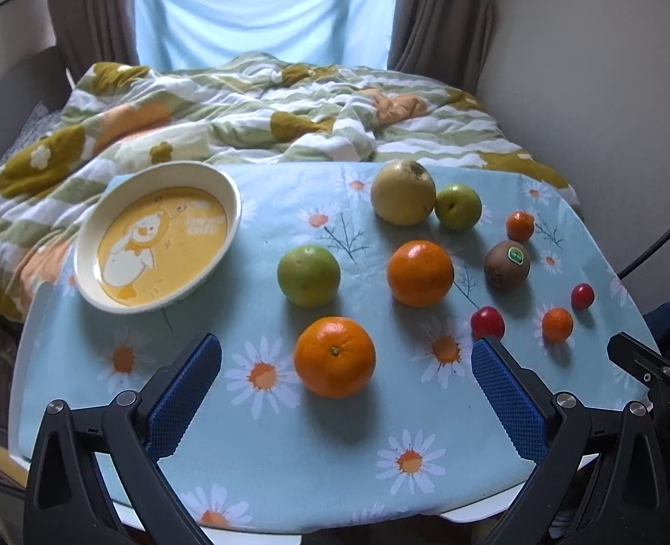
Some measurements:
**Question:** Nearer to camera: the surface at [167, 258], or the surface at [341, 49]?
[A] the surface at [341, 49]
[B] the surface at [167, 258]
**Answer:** [B]

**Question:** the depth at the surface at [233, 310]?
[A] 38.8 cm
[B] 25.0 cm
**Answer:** [B]

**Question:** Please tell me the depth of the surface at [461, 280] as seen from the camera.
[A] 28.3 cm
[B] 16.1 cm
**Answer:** [A]

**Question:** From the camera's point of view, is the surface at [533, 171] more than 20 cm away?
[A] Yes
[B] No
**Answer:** [A]

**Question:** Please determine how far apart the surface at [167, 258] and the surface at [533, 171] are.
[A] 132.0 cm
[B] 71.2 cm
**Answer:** [B]

